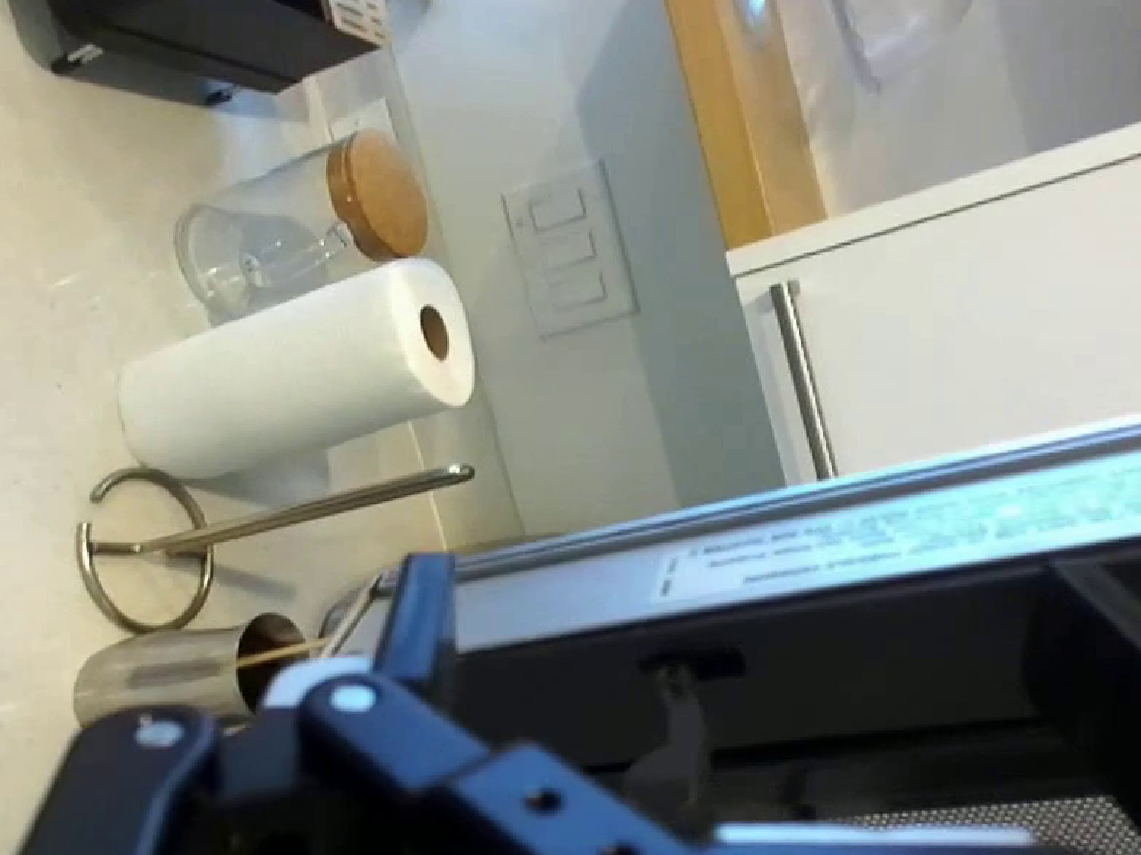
The maximum extent of the paper roll seen at column 344, row 361 is roughly 29.9 cm.
The real width of the paper roll seen at column 344, row 361 is roughly 11.8 cm.
The camera depth at the paper roll seen at column 344, row 361 is 80.1 cm.
